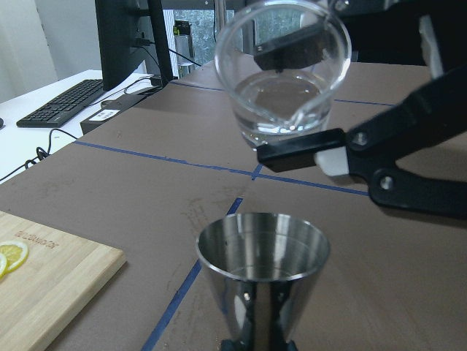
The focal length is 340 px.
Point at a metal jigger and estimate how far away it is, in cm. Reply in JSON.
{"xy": [263, 259], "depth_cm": 22.9}
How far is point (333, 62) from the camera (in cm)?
14.4
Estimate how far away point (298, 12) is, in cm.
14.2
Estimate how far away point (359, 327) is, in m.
0.33
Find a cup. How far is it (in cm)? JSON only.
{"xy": [282, 55], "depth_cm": 15.3}
